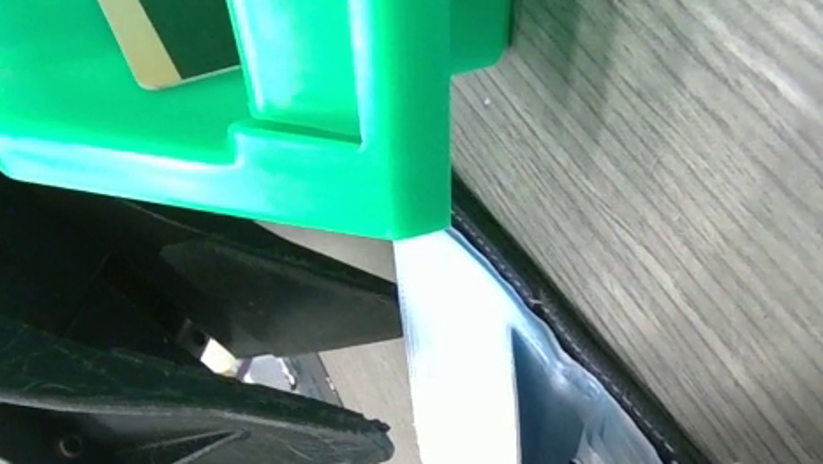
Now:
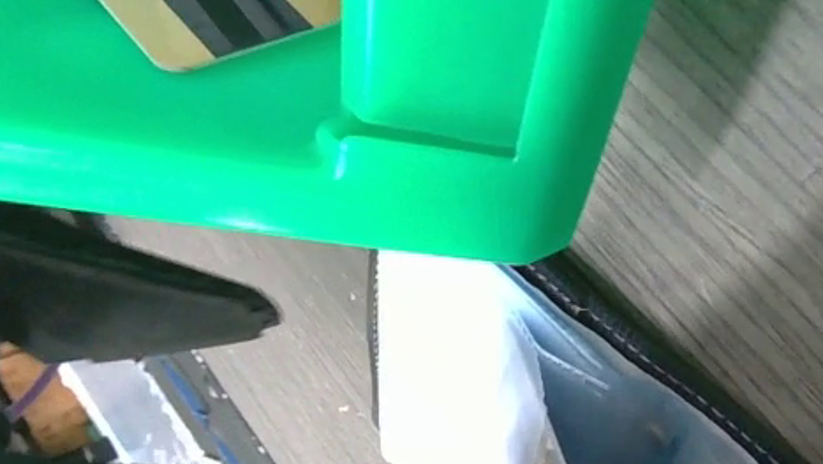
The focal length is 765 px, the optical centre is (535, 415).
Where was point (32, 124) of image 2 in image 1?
[43, 124]
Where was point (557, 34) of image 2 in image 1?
[367, 38]
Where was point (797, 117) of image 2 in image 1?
[638, 113]
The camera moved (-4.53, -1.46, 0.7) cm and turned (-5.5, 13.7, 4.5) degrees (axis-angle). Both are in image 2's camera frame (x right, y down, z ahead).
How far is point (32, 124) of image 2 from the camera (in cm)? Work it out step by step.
Match in image 1: (43, 124)
Lens distortion: small
Corrected for the turn = (43, 124) rotated by (5.5, -13.7, -4.5) degrees = (-338, 16)
Parallax in x = -338 − 32 = -370 px
Pixels from centre = -338 − 535 = -873 px
Depth = (focal length × move right − pixels from centre × move ahead) / parallax = (765 × (-4.53) − (-873) × 0.7) / (-370) = (-3465.45 − (-611.1)) / (-370) = -2854.35 / (-370) = 7.7 cm
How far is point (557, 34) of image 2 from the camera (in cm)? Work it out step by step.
Match in image 1: (367, 38)
Lens distortion: small
Corrected for the turn = (367, 38) rotated by (5.5, -13.7, -4.5) degrees = (106, -76)
Parallax in x = 106 − 557 = -451 px
Pixels from centre = 106 − 535 = -429 px
Depth = (focal length × move right − pixels from centre × move ahead) / parallax = (765 × (-4.53) − (-429) × 0.7) / (-451) = (-3465.45 − (-300.3)) / (-451) = -3165.15 / (-451) = 7.0 cm
